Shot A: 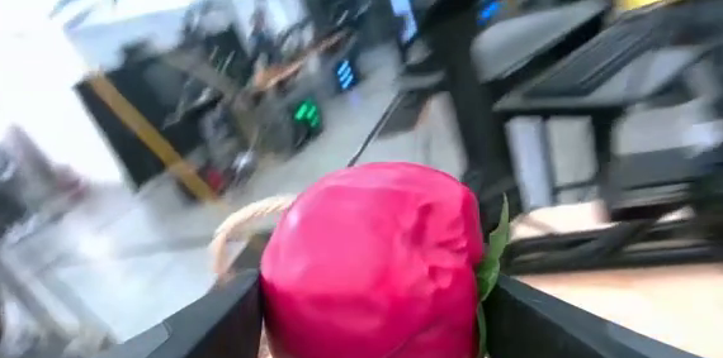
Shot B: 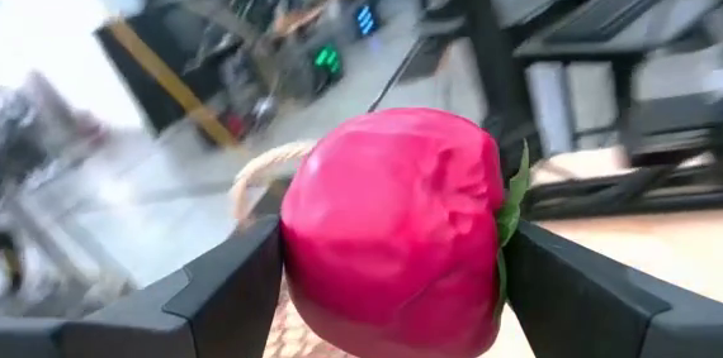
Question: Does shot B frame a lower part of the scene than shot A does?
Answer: Yes

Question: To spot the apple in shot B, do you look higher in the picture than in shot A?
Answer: Yes

